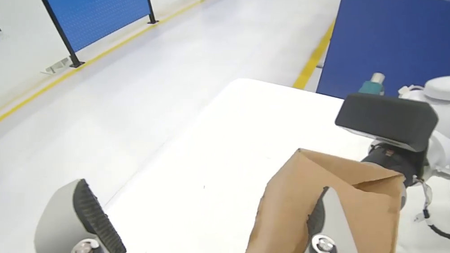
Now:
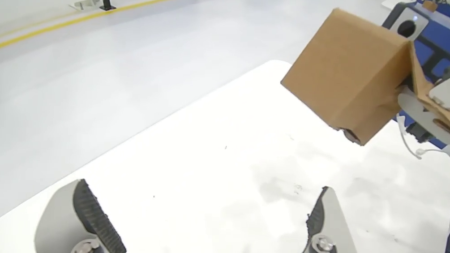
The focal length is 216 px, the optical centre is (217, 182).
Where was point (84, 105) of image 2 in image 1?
[77, 163]
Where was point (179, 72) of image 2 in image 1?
[157, 106]
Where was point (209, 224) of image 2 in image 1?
out of view
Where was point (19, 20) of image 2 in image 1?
out of view
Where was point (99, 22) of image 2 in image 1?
[72, 80]
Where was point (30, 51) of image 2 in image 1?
[16, 126]
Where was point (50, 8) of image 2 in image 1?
[24, 80]
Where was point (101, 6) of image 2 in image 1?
[71, 65]
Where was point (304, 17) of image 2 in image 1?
[262, 17]
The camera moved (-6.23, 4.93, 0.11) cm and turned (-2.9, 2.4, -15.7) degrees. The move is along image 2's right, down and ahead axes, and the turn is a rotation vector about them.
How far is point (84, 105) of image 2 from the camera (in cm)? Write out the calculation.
Match in image 1: (77, 163)
Lens distortion: small
Without the rotation = (77, 163) rotated by (2.9, -2.4, 15.7) degrees = (75, 111)
Disparity in x = 75 - 84 = -9 px, too small to triangulate
Depth by eye: about 140.0 cm
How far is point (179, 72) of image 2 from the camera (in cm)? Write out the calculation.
Match in image 1: (157, 106)
Lens distortion: small
Without the rotation = (157, 106) rotated by (2.9, -2.4, 15.7) degrees = (171, 77)
Disparity in x = 171 - 179 = -8 px, too small to triangulate
Depth by eye: about 172.5 cm
